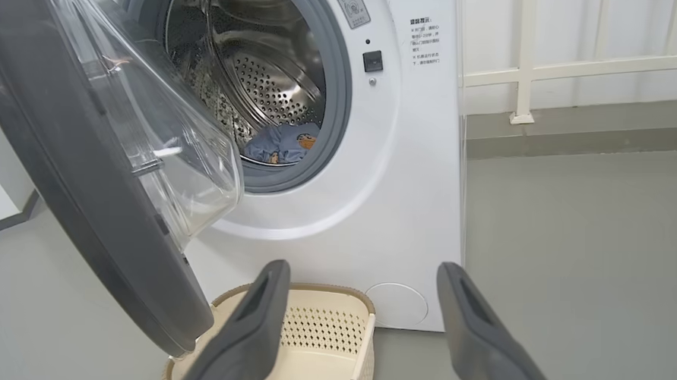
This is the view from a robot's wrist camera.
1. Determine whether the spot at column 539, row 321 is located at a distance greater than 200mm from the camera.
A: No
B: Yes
B: Yes
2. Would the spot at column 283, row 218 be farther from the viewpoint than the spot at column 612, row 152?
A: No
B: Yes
A: No
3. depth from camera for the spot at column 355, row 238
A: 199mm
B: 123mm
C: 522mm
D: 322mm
C: 522mm
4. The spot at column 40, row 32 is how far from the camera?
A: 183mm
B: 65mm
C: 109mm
A: 183mm
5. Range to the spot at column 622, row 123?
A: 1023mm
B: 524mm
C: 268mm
A: 1023mm
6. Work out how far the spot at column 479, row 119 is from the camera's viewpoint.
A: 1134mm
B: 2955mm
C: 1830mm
A: 1134mm
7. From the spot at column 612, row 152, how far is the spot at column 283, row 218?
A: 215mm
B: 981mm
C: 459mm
B: 981mm
